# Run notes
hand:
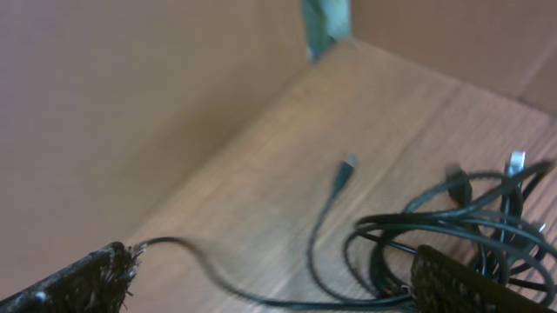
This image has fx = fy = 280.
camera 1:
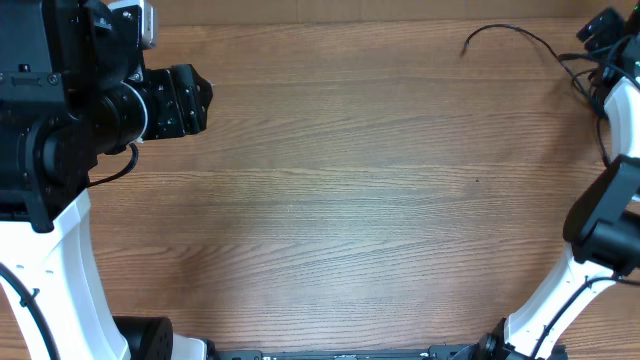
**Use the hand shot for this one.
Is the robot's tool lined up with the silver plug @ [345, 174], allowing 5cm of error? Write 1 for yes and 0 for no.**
0

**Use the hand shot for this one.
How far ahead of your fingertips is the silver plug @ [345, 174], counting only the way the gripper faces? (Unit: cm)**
That'd be 18.8cm.

